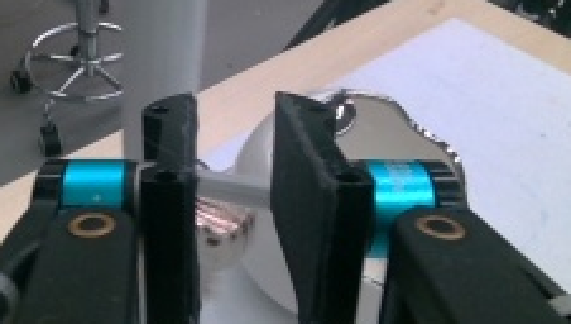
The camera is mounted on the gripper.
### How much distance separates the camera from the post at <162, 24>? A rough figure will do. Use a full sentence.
The camera sees the post at <162, 24> at a depth of 5 inches.

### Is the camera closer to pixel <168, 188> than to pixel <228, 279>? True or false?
True

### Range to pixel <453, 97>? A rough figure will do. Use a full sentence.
The distance from the camera to pixel <453, 97> is 21 inches.

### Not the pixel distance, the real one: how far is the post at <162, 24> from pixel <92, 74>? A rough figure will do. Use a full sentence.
The distance from the post at <162, 24> to pixel <92, 74> is 51 inches.

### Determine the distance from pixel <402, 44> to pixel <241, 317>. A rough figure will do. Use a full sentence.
The 3D distance between pixel <402, 44> and pixel <241, 317> comes to 16 inches.

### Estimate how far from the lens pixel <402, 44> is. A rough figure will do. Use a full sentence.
From the viewpoint of this photo, pixel <402, 44> is 25 inches away.

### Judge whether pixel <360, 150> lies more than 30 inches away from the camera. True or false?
False

